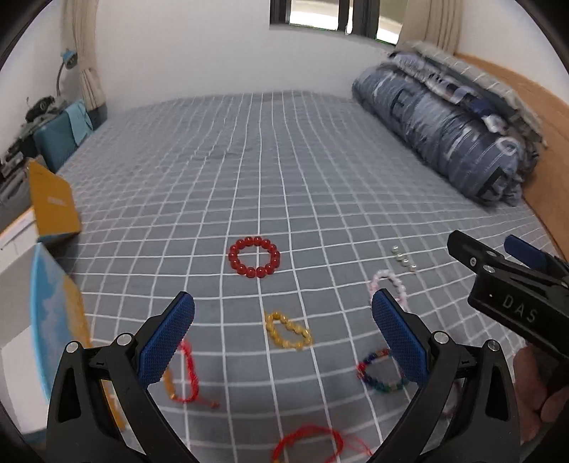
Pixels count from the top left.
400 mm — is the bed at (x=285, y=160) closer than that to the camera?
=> no
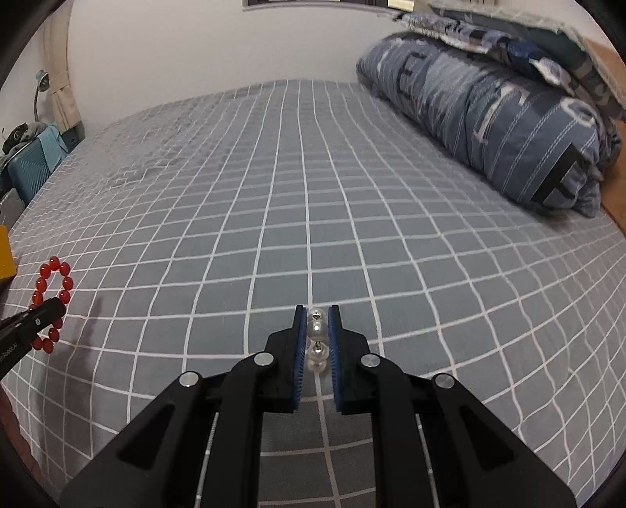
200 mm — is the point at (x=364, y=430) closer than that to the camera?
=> yes
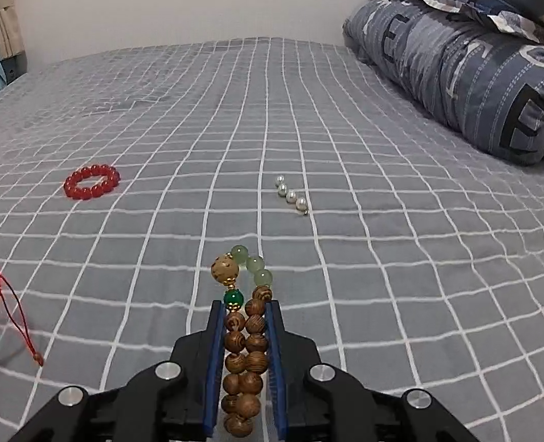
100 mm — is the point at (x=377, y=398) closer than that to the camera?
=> yes
